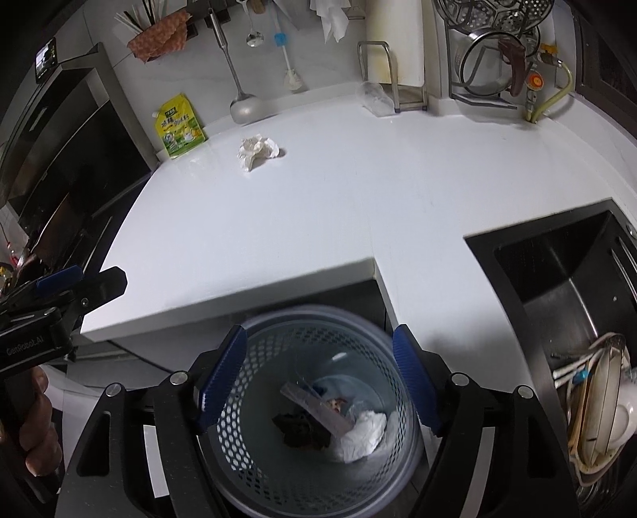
Q1. Give me the range from the camera to the spot at pixel (318, 465).
A1. 33.7 centimeters

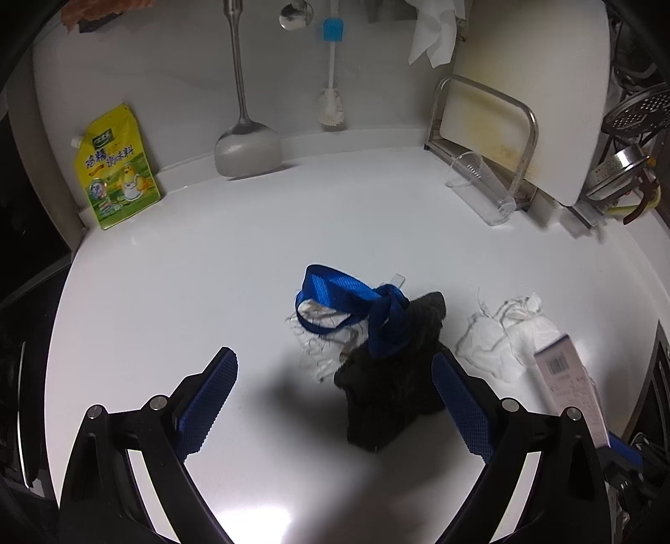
Q2. Give me the range from the camera to the spot at pixel (520, 399).
A2. 16.1 centimeters

